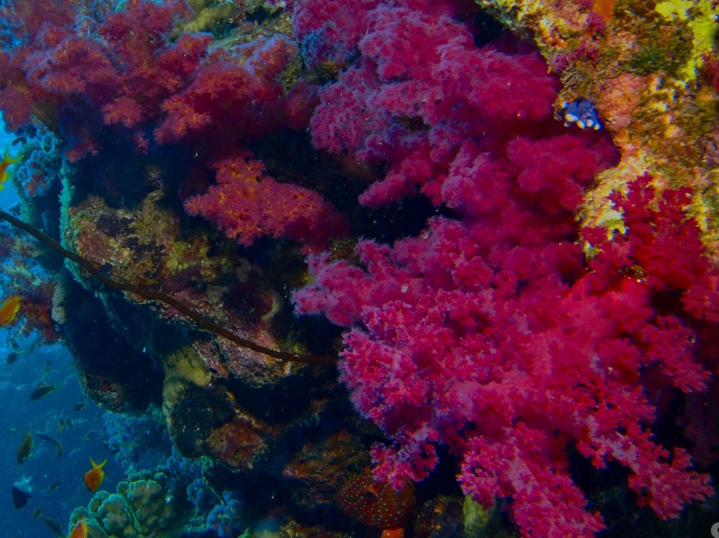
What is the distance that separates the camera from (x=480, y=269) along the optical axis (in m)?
2.31

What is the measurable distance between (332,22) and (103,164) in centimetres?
206

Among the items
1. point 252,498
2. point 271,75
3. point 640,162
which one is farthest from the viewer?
point 252,498

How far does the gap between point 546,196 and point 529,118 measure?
29cm

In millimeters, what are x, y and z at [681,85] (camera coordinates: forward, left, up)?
(2188, -1005, 616)

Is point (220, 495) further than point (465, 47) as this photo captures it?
Yes

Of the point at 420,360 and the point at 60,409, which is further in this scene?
the point at 60,409

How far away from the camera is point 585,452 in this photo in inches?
84.9

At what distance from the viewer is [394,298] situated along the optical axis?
2535 mm

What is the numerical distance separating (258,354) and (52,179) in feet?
9.25

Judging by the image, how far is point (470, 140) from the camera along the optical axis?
8.20 ft

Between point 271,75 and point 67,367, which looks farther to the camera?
point 67,367

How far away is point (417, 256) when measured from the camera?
257 centimetres

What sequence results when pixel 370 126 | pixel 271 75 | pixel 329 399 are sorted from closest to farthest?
pixel 370 126 → pixel 271 75 → pixel 329 399

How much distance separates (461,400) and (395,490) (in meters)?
1.85

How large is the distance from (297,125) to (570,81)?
172 centimetres

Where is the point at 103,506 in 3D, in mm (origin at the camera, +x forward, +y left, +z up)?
(6254, 2896, -2667)

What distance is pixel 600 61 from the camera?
7.14 ft

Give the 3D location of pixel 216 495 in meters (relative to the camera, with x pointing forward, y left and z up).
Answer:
(6.02, 1.53, -2.32)

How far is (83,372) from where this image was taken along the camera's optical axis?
5295mm

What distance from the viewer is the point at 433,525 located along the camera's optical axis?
4.05m

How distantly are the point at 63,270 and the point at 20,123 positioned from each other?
1.49 metres

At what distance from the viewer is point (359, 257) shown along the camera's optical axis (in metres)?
2.93
